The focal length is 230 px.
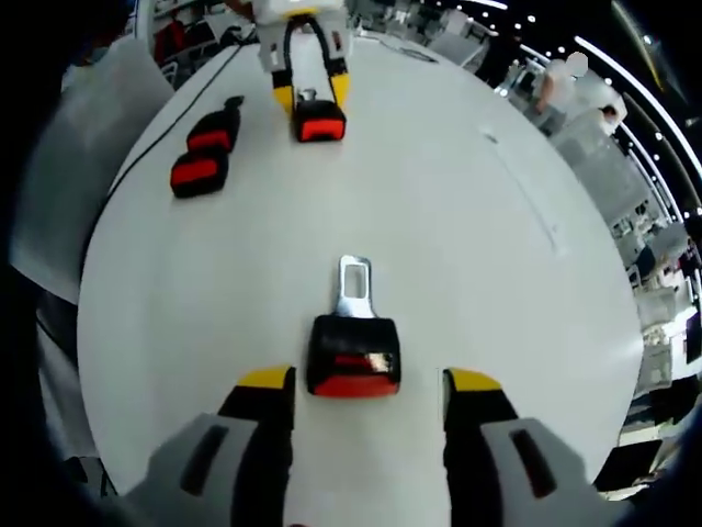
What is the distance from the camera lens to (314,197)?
0.625 feet

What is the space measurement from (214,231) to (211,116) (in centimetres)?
14.5

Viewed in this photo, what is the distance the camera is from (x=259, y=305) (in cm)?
14.4

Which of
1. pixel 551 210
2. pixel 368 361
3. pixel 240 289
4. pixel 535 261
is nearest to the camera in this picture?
pixel 368 361

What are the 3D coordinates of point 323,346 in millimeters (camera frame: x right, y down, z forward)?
(-18, 40, 116)

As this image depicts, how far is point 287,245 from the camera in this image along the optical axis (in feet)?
0.545

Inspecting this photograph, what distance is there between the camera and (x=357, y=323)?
0.127 meters

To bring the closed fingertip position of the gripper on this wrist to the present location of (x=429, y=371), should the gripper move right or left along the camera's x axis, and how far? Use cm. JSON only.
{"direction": "right", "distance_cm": 4.7}

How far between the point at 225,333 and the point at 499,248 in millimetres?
262

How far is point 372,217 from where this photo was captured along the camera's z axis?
0.635 feet

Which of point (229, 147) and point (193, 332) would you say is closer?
point (193, 332)

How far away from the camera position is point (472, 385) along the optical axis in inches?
3.15

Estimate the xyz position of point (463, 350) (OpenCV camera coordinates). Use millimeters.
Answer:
(82, 64, 160)

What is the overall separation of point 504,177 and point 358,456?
392mm

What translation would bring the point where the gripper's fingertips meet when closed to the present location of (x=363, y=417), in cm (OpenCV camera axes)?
(0.0, 3.3, 0.2)

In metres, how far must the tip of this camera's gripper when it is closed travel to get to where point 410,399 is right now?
0.043

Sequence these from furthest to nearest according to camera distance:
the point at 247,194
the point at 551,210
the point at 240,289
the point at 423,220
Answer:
the point at 551,210 → the point at 423,220 → the point at 247,194 → the point at 240,289

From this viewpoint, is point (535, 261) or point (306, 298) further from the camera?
point (535, 261)

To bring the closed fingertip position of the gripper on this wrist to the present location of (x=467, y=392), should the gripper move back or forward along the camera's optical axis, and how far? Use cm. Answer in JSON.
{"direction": "back", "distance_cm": 4.9}

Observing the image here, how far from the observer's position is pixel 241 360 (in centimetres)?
12.6

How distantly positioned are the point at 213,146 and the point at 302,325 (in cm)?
17.9

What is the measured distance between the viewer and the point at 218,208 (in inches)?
6.56

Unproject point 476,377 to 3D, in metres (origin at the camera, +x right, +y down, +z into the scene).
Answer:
(0.052, 0.048, 0.085)

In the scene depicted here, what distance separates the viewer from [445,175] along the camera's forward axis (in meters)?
0.248

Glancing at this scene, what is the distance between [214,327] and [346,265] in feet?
0.337

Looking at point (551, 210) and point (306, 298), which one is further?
point (551, 210)

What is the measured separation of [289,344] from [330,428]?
61 millimetres
